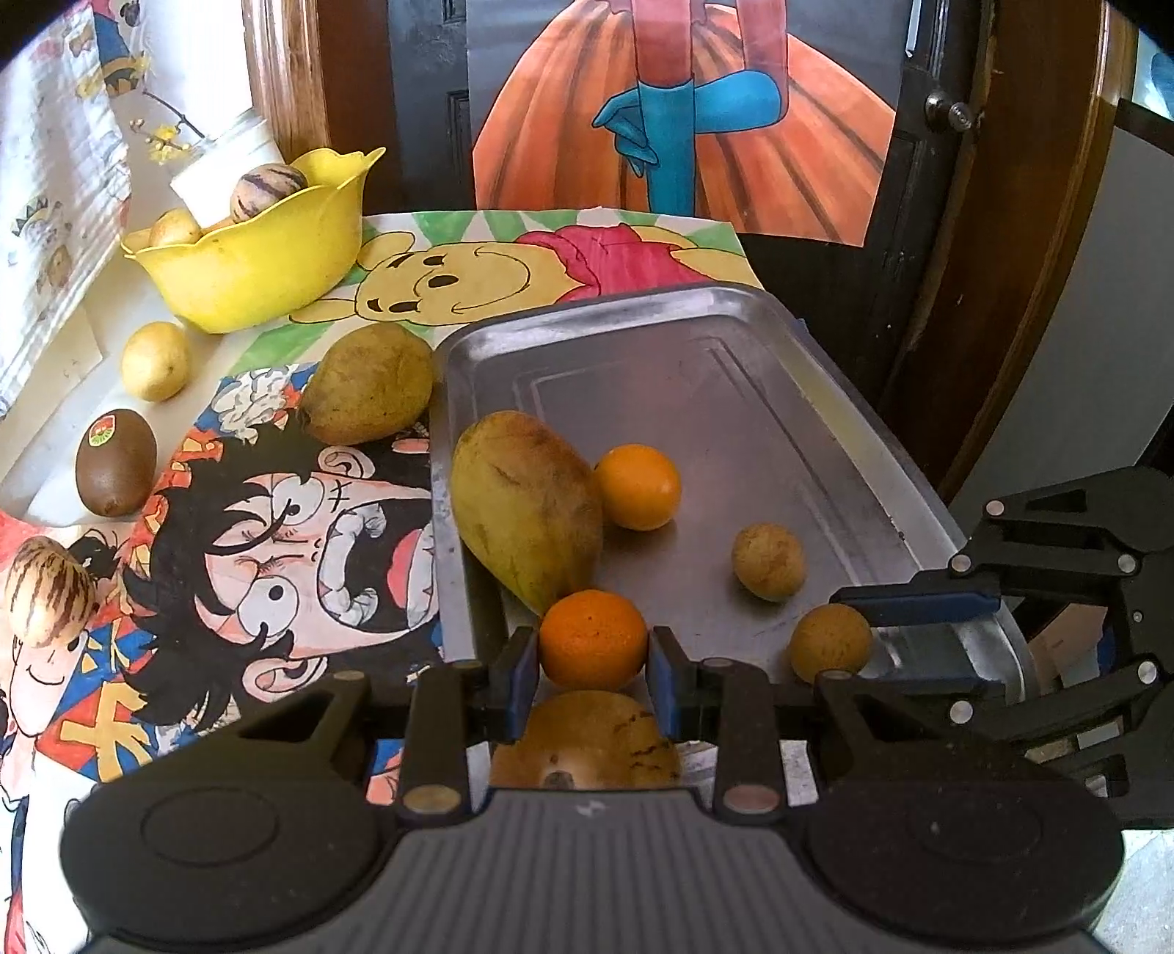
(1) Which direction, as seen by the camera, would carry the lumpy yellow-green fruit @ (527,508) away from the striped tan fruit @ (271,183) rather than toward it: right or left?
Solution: Right
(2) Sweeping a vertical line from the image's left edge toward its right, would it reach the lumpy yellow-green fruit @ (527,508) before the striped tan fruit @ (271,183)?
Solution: No
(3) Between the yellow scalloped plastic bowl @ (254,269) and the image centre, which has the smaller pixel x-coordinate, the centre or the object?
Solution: The object
